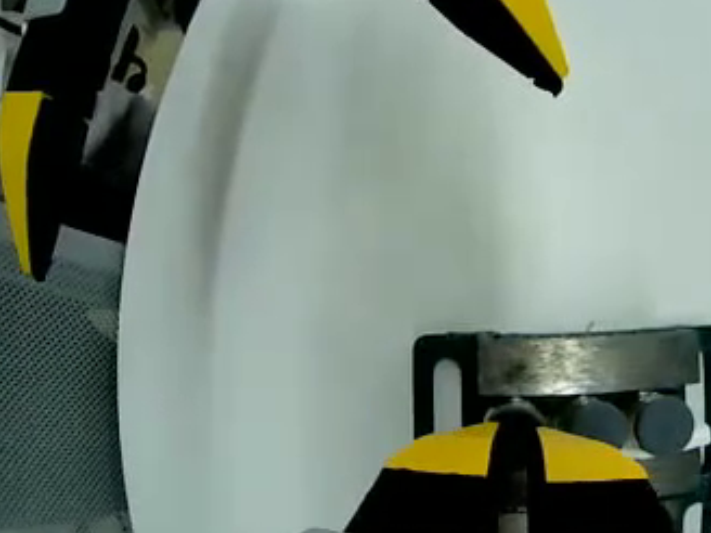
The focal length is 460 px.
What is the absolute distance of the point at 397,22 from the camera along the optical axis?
0.782 feet

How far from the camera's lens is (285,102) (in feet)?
0.814

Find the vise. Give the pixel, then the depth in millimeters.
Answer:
(445,362), 194 millimeters

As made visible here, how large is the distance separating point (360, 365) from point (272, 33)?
8.08 inches

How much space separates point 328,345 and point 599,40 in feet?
0.698

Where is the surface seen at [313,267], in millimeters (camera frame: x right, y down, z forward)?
(-21, 1, 223)

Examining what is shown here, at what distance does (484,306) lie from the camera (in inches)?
7.67

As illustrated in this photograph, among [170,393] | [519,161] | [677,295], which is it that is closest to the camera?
[677,295]

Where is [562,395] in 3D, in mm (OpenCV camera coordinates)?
(66, 45, 138)

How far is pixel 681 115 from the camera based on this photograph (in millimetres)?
179

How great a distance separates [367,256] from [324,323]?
0.038 meters

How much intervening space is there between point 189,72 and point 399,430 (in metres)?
0.252

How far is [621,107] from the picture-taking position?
19.0 cm

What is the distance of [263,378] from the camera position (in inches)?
8.71

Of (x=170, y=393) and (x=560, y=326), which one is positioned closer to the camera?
(x=560, y=326)

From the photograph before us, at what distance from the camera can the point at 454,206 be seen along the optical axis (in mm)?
207

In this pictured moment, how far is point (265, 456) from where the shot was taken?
0.704 feet
